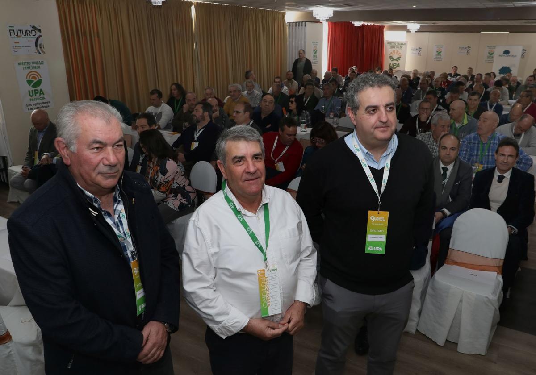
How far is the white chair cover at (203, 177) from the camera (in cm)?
395.9
